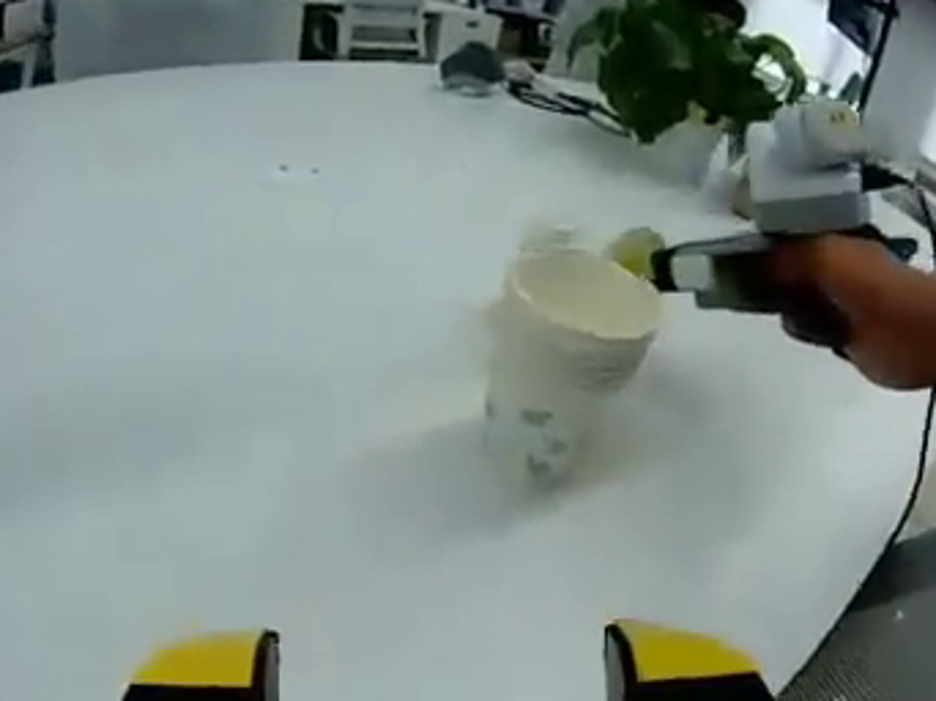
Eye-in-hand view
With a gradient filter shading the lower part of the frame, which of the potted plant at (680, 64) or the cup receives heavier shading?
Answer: The cup
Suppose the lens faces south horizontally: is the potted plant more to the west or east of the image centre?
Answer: West
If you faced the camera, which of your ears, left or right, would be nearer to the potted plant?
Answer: Left
